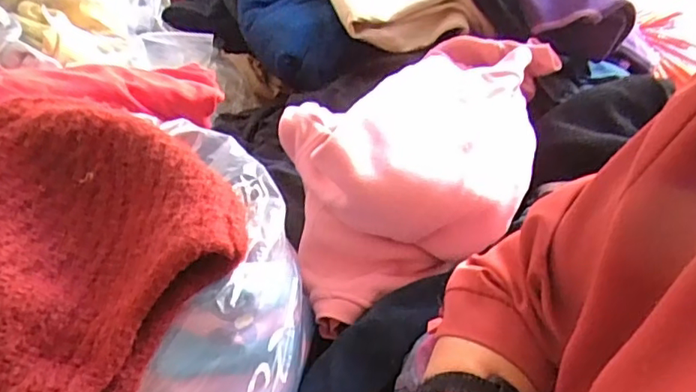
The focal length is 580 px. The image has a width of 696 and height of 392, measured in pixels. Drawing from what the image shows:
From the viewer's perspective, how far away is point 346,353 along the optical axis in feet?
1.742

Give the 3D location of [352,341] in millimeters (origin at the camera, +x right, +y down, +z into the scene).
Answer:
(4, 134, 534)

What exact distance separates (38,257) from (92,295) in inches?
1.77

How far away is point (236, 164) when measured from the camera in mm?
490

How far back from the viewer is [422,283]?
557mm

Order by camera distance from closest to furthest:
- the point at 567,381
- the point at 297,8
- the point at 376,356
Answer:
the point at 567,381 < the point at 376,356 < the point at 297,8

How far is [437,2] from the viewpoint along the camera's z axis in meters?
0.712

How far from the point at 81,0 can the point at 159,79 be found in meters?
0.182

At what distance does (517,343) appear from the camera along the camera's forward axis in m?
0.355

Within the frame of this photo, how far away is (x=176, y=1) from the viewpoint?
2.951 ft

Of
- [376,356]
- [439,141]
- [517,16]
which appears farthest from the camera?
[517,16]

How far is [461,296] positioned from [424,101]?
10.89 inches

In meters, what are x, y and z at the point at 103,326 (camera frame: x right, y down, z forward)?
(-0.157, 0.083, 0.372)

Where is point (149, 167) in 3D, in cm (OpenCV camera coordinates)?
(-14.4, -2.1, 42.2)

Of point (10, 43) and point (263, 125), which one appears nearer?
point (10, 43)

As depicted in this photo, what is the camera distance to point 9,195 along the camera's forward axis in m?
0.413

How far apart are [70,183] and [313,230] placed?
0.803ft

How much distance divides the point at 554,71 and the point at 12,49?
618 millimetres

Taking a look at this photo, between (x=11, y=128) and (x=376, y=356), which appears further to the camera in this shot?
(x=376, y=356)

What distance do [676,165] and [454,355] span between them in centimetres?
16.9

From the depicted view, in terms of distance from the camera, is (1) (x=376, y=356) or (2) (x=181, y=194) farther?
(1) (x=376, y=356)

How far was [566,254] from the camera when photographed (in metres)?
0.343

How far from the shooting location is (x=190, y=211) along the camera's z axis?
0.390 metres
